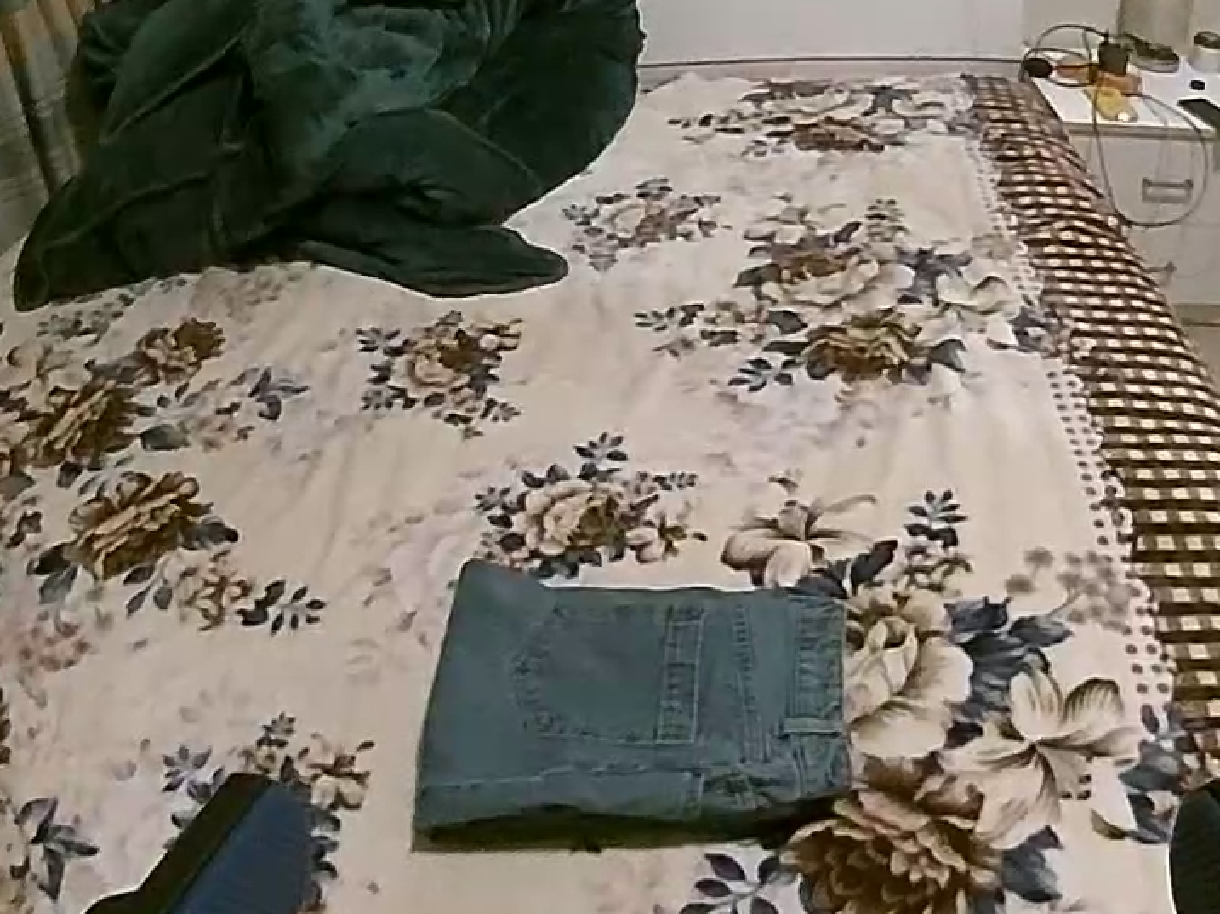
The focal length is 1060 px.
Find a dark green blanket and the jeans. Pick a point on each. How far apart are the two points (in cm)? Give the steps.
Dark green blanket: pixel (359, 99), depth: about 124.7 cm
Jeans: pixel (661, 707), depth: about 77.3 cm
Gap across the image: about 81.2 cm
Depth gap = 124.7 - 77.3 = 47.4 cm
Total distance = sqrt(gap across the image^2 + depth gap^2) = sqrt(81.2^2 + 47.4^2) = 94.0 cm
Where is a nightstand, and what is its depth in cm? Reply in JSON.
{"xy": [1190, 191], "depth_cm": 185.1}
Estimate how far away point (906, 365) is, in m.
1.129
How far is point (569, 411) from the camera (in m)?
1.078
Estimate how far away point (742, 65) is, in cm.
185.7
